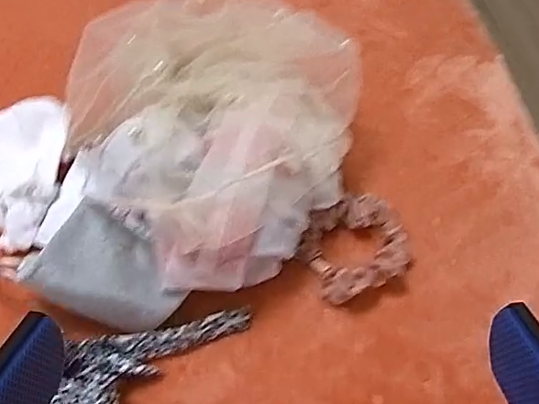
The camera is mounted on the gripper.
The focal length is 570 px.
<question>I'm wondering whether the grey pouch at (x=94, y=268) is less wide than 0.1 metres. Answer yes or no.</question>
<answer>Yes.</answer>
<question>Camera distance of the grey pouch at (x=94, y=268) (m)? Number only.</question>
<answer>0.281</answer>
